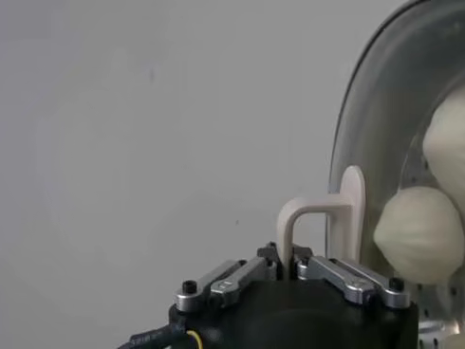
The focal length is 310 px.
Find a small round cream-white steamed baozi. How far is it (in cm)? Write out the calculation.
Location: (418, 234)
Edge pixels: (390, 263), (454, 208)
Size in the image = √((454 − 390)² + (263 − 208)²) = 84 px
Actual size ≈ 6.4 cm
Distance = focal length × actual size ÷ size in the image = 310 × 6.4 ÷ 84 = 23.6 cm
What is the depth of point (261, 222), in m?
0.516
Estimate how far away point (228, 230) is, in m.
0.515
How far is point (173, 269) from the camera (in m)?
0.520
